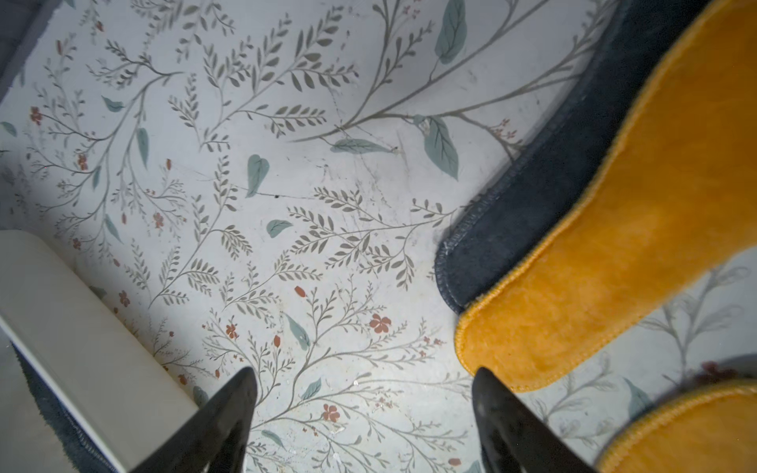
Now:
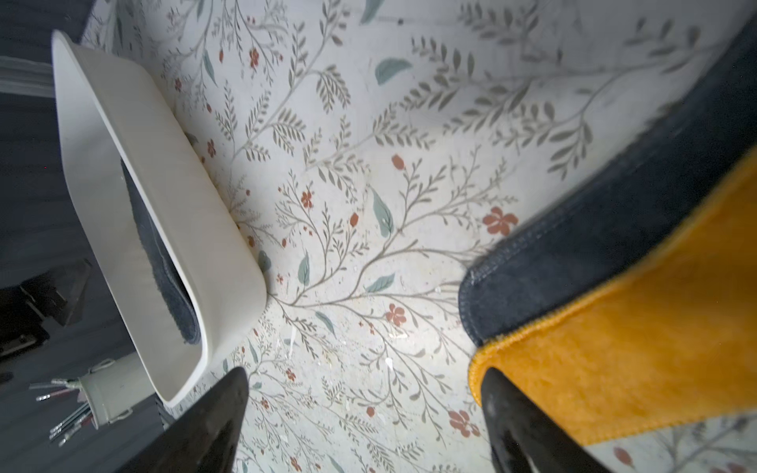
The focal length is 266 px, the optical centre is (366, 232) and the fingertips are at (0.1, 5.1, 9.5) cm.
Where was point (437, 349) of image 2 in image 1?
[369, 432]
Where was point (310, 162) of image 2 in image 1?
[228, 299]
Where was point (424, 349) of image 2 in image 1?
[360, 435]
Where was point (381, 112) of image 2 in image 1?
[278, 256]
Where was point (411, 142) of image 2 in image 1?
[306, 276]
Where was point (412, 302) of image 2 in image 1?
[340, 398]
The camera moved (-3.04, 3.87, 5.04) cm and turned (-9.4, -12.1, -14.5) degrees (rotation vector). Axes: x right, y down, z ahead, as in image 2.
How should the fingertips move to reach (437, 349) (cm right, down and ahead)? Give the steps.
In image 1: (369, 432)
Lens distortion: small
Corrected for the turn = (369, 432) rotated by (9.4, 12.1, 14.5) degrees = (382, 374)
Parallax in x = 382 - 437 = -55 px
Pixels from centre = 382 - 366 = 16 px
Depth = (focal length * move right - pixels from centre * move ahead) / parallax = (266 * (-3.04) - 16 * 5.04) / (-55) = (-808.64 - 80.64) / (-55) = -889.28 / (-55) = 16.2 cm
Right of the camera: about 4.3 cm
Down from the camera: about 6.7 cm
Offset = (right, down, depth) - fingertips = (4.3, 6.7, 16.2) - (0.1, 5.1, 9.5) = (4.2, 1.6, 6.7) cm
Would closing now pinch that exact spot? no
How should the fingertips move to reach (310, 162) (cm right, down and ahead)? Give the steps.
In image 1: (228, 299)
Lens distortion: small, but non-square pixels can throw off triangulation
Depth by eye: about 20.0 cm
Right of the camera: about -4.2 cm
Down from the camera: about -4.9 cm
Offset = (right, down, depth) - fingertips = (-4.2, -4.9, 20.0) - (0.1, 5.1, 9.5) = (-4.3, -10.0, 10.5) cm
Would closing now pinch that exact spot? no
